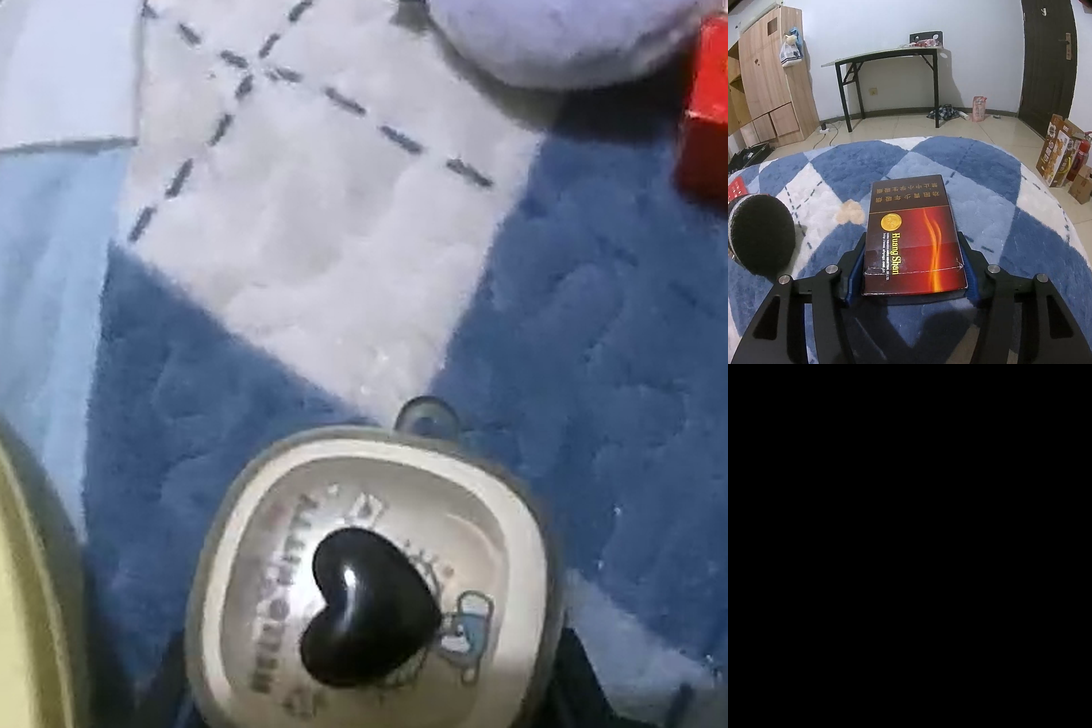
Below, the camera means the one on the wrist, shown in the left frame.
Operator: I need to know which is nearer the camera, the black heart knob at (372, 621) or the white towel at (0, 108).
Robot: Should be the black heart knob.
